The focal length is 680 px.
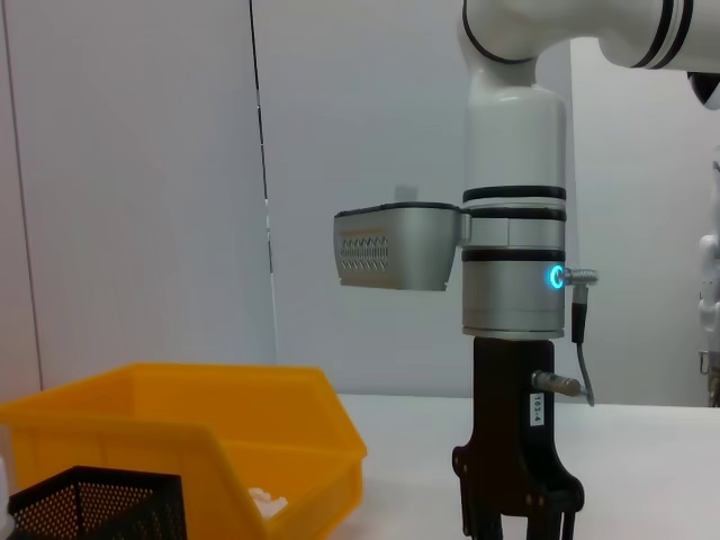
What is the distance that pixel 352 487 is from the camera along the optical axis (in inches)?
18.92

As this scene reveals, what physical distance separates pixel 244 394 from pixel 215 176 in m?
0.350

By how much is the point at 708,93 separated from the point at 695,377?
86.5 centimetres

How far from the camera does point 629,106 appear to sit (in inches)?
82.02

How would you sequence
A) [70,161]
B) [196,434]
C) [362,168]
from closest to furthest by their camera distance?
[196,434], [70,161], [362,168]

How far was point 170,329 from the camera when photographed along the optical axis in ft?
2.367

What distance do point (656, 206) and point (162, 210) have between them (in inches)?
70.26

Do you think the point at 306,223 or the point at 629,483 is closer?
the point at 629,483

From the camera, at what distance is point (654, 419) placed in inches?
28.12

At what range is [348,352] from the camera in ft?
2.925

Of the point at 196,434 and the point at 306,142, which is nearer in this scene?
the point at 196,434

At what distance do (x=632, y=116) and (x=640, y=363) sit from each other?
0.766 m

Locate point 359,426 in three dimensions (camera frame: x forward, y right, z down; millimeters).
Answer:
(754, 8, 170)

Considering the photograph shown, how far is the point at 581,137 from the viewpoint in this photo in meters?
2.134

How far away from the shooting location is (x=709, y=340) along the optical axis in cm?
208.9

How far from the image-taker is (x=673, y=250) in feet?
6.902

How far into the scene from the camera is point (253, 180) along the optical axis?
0.879 m

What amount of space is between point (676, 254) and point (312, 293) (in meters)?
1.594

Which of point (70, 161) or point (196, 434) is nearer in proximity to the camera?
point (196, 434)

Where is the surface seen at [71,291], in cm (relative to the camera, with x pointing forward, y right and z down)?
(60.0, -24.4, 1.7)

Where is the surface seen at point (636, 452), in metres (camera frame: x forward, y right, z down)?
(0.623, 0.255, 0.162)

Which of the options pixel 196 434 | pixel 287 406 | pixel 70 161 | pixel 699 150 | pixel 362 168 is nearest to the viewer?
pixel 196 434

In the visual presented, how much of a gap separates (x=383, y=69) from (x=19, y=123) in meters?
0.434
